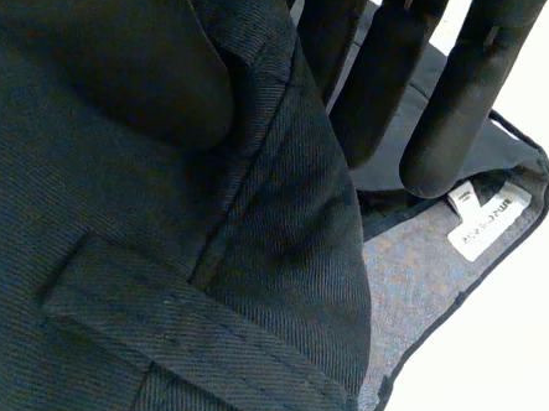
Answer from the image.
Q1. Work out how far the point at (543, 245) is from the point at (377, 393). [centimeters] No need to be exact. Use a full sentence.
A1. The vector from the point at (543, 245) to the point at (377, 393) has a length of 20 cm.

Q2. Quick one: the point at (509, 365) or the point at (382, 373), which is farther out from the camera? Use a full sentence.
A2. Between the point at (382, 373) and the point at (509, 365), the greater distance from the camera belongs to the point at (509, 365).

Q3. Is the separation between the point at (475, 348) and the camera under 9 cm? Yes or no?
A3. No

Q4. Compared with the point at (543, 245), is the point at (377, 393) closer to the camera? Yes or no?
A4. Yes

